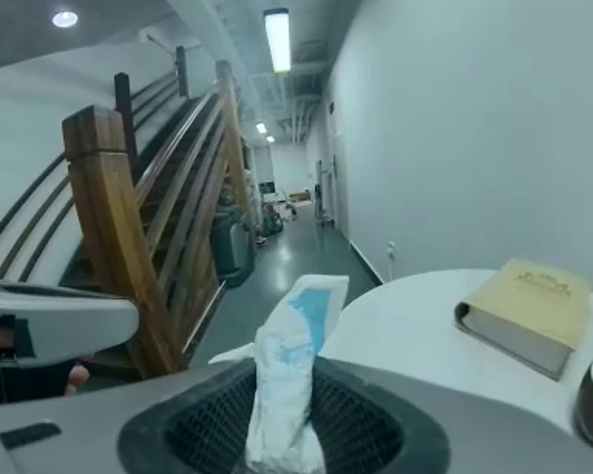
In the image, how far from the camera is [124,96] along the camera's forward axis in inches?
88.29

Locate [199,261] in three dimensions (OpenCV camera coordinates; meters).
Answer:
(-0.683, 0.172, 1.571)

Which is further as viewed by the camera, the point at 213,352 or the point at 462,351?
the point at 213,352

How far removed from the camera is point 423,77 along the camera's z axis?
827 millimetres

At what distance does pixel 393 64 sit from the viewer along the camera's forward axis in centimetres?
106.0

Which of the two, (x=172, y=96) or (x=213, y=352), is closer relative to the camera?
(x=213, y=352)

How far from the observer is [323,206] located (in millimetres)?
3817

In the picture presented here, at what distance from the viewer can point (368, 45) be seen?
130.6 centimetres

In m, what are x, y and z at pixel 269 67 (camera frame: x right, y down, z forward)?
(-0.337, -2.274, 2.749)

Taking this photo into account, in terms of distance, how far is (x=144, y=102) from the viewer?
2652 mm

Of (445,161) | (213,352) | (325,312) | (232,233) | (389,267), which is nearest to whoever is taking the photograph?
(325,312)

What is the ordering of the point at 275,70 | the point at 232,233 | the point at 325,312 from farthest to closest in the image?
the point at 275,70
the point at 232,233
the point at 325,312

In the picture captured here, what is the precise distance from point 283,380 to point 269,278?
2.117 m

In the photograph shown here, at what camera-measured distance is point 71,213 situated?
5.244 feet

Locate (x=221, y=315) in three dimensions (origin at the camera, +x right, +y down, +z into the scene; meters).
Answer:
(-0.557, 0.588, 1.638)

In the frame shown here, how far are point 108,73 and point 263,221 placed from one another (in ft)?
9.475

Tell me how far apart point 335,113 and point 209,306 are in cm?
251.7

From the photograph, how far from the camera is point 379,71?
1.250 metres

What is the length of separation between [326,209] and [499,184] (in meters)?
3.315

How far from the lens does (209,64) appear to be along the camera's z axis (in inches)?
144.41

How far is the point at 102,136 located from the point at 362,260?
2.119 metres

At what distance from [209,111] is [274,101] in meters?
2.353

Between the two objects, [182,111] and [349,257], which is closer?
[349,257]
